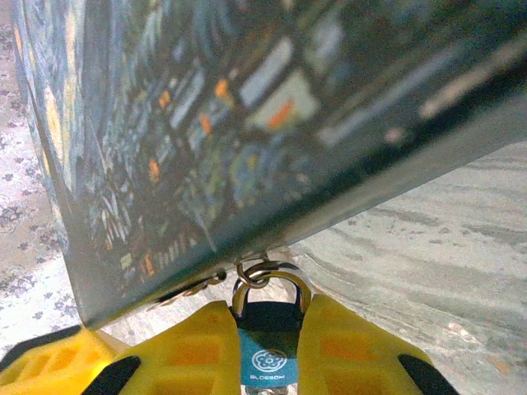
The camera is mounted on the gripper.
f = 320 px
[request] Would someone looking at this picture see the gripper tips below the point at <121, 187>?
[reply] Yes
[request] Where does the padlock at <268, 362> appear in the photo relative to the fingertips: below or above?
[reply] Below
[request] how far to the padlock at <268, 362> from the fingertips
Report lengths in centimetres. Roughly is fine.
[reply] Approx. 1 centimetre
